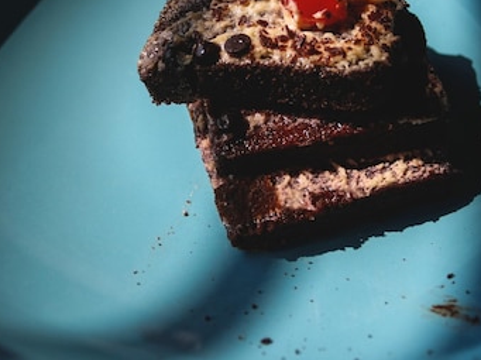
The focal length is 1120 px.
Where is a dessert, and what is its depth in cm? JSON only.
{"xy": [311, 89], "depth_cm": 35.9}
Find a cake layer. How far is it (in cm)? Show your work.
Location: (277, 48)
Opposite edges: (147, 40), (421, 31)
Size in pixels = √((421 − 147)² + (40 − 31)²) = 274 px
Real size ≈ 8.9 cm
Distance = focal length × real size ÷ size in pixels = 1120 × 8.9 ÷ 274 = 36.4 cm
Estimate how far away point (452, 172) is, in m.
0.355
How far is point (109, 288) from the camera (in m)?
0.328
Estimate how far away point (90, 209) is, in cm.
35.4
